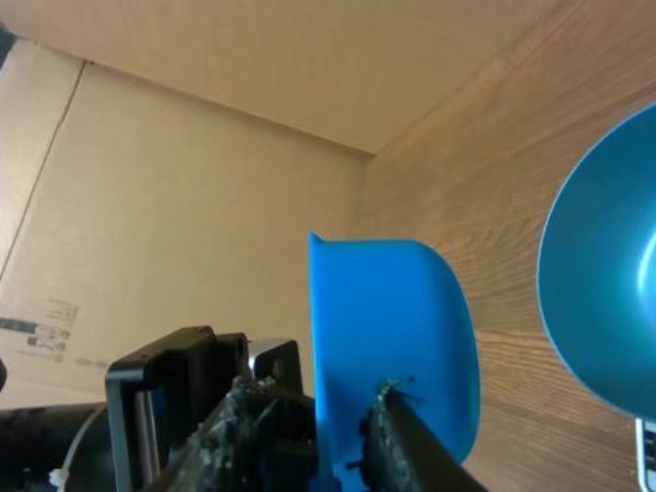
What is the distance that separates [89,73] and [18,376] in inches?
22.71

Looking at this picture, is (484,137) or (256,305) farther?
(256,305)

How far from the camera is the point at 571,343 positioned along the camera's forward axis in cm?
27.1

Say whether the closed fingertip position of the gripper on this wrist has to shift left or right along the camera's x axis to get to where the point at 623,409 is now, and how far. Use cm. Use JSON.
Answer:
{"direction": "right", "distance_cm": 14.7}

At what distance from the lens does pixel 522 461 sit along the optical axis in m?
0.409

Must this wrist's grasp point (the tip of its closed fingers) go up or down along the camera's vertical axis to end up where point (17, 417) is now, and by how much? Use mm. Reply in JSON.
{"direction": "down", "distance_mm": 30}

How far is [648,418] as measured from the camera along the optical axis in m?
0.208

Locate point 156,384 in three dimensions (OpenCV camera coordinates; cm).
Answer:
(-5.4, 4.4, 13.9)

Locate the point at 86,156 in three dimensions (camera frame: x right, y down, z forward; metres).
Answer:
(-0.461, -0.171, 0.839)

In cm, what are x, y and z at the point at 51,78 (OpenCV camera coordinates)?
(-53.1, -32.1, 83.8)

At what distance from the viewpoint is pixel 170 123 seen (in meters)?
0.898

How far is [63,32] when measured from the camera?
29.06 inches

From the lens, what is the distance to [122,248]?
837mm

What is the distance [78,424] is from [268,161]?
844 mm

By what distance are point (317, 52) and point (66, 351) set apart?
66.7 centimetres

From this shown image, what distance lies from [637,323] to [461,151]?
1.316ft

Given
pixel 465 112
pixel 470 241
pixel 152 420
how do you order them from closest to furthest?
pixel 152 420 → pixel 470 241 → pixel 465 112

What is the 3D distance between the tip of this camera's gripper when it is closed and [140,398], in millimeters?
70

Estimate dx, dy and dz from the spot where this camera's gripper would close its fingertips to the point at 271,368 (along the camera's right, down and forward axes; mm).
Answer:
(-28, 28, 130)

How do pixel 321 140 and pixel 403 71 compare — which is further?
pixel 321 140

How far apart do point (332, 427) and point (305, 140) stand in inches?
37.10

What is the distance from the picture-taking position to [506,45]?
1.890ft

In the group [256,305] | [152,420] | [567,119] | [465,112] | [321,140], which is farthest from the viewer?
[321,140]

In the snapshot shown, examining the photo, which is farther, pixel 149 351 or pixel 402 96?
pixel 402 96

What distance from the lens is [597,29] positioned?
43.3 cm

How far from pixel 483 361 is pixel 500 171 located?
0.226 m

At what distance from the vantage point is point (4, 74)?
2.676 feet
